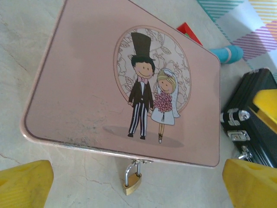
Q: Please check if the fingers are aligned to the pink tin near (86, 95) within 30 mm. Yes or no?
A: no
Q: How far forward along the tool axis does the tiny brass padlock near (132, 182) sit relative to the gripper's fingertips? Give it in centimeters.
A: 9.3 cm
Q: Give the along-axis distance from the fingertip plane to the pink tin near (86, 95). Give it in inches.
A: 2.9 in
